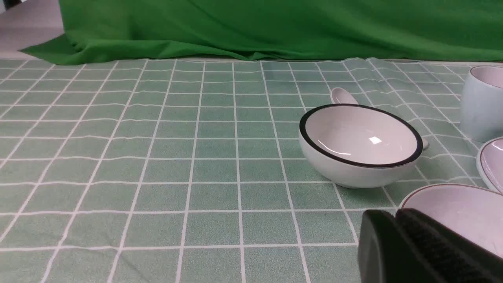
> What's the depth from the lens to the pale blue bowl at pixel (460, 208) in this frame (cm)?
About 29.8cm
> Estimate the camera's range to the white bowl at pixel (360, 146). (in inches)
About 14.4in
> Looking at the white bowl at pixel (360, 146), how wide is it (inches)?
About 4.4in
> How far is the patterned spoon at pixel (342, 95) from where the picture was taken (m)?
About 0.486m
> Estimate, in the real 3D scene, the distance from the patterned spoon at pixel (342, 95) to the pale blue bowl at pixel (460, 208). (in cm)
About 22.9cm
